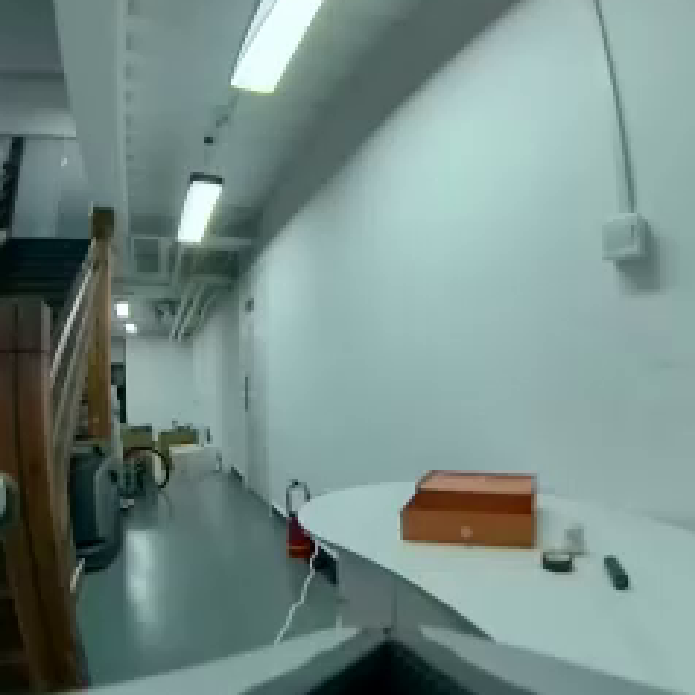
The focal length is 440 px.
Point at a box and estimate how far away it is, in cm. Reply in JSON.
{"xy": [480, 518], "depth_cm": 74.2}
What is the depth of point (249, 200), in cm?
345.2
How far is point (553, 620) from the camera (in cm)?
48.1
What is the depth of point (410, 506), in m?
0.843
